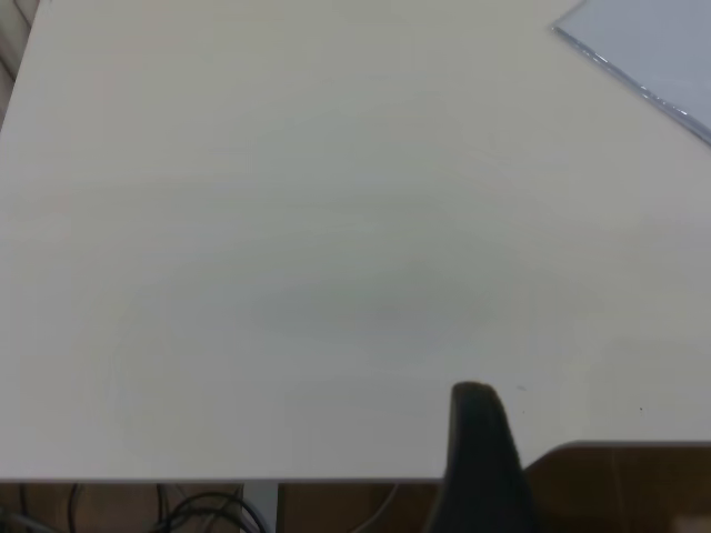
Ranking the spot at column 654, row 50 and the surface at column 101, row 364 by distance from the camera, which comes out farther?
The spot at column 654, row 50.
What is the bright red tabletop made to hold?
The tabletop is white, not red.
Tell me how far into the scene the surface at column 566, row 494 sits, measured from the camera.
128.1 cm.
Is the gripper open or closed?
I can't tell, because only one dark finger-like shape is clearly visible at the bottom edge.
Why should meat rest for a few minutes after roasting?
Resting helps the meat hold on to its juices when it is sliced.
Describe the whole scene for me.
The view looks down on a mostly bare, pale tabletop, with the corner of a flat greyish item with a shiny clear edge at the upper right. A dark, blurry finger-like shape pokes in from the bottom. Below the table's near edge there is a brown surface with black cables at the lower left.
